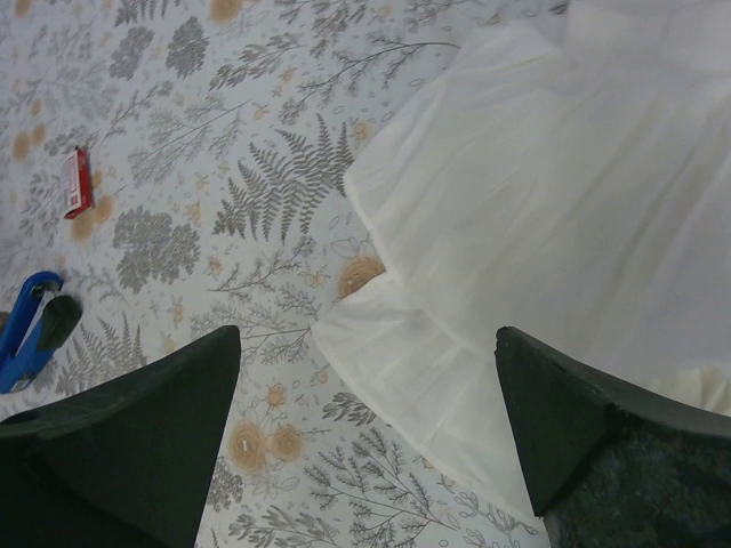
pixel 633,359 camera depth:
17.2 centimeters
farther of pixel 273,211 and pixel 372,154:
pixel 273,211
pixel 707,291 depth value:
16.3 centimeters
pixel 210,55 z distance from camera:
43.0 centimeters
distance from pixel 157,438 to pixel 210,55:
43.5 centimeters
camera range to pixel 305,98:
37.5 centimeters
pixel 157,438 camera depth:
9.2 centimeters
